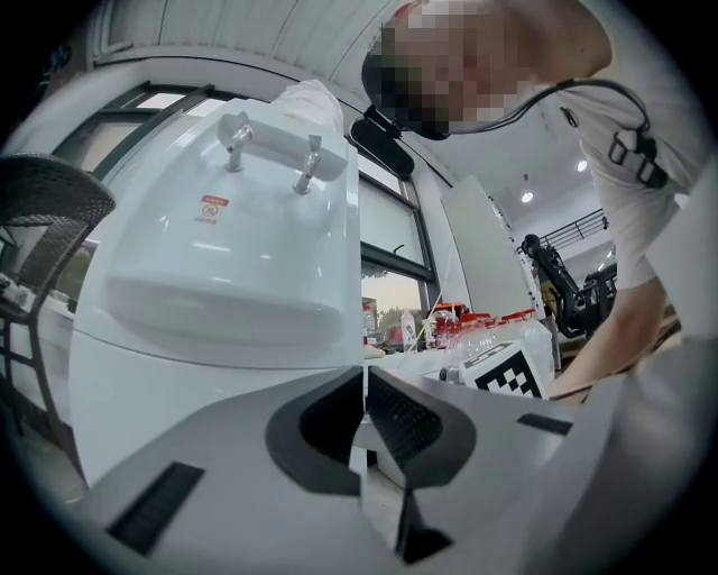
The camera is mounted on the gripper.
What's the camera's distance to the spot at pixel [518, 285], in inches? 35.9 in.
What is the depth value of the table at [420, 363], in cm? 68.7 cm.
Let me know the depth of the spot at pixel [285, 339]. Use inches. 5.2 in.
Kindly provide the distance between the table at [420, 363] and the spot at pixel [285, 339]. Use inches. 27.8 in.
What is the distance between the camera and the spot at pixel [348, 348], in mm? 176 mm.
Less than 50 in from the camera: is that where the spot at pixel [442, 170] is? No.
